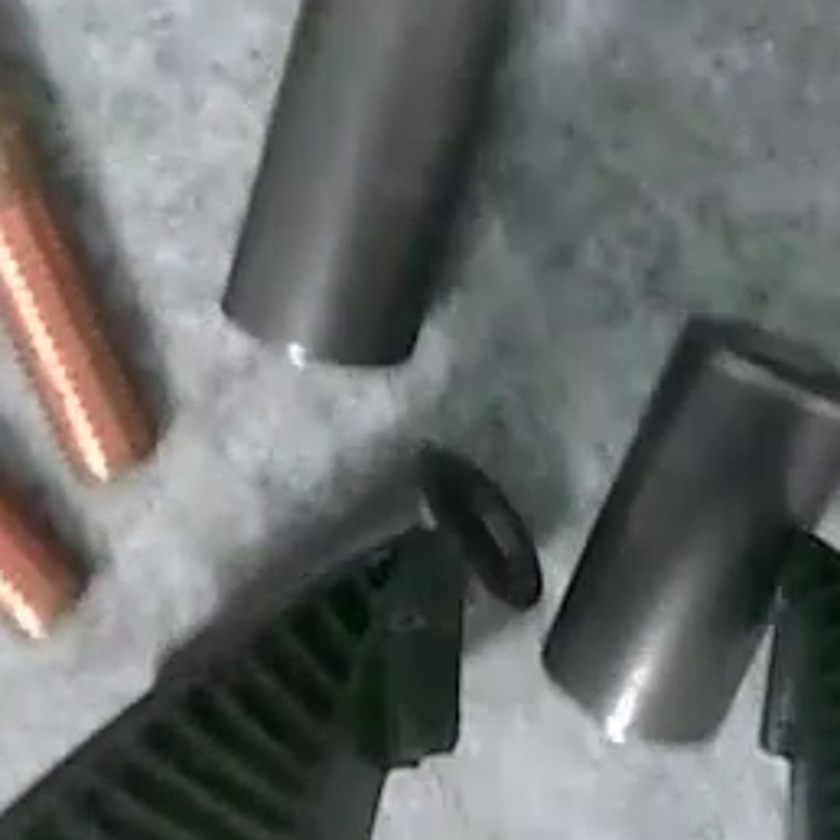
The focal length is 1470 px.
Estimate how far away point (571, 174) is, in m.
0.133
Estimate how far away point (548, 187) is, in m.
0.133
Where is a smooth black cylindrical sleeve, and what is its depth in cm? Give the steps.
Position in the image: (398, 37)
Endpoints: (269, 133), (465, 185)
Apparent span = √((465 − 269)² + (185 − 133)²) = 203 px
True span ≈ 1.7 cm
Depth = focal length × true span ÷ apparent span = 1470 × 1.7 ÷ 203 = 12.3 cm
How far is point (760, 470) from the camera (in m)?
0.121
